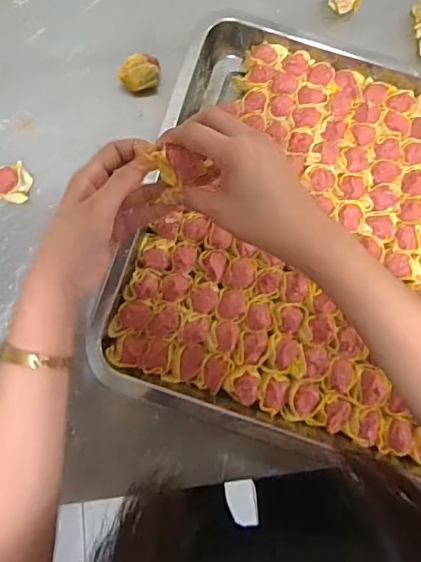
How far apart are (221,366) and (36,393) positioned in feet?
0.630

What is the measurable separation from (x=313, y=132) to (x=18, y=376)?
353 mm

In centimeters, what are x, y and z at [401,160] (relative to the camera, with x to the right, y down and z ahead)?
(19.7, -12.8, 51.0)

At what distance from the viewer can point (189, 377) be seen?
49.0cm

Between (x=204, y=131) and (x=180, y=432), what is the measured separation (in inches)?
11.95

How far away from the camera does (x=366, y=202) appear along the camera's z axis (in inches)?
19.98

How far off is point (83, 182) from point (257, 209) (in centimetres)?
13.3

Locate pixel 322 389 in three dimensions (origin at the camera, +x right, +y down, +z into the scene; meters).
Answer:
(0.101, 0.089, 0.499)

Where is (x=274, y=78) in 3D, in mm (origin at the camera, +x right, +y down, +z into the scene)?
(68, -213, 491)

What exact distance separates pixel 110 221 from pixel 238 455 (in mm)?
271

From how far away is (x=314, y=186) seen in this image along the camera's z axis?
0.503 m

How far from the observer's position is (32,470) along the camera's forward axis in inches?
13.32

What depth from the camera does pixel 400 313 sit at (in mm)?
335

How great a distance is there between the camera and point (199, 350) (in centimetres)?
49.0

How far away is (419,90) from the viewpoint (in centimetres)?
51.7

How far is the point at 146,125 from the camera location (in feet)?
1.709

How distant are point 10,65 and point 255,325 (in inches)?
14.95

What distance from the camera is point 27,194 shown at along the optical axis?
498mm
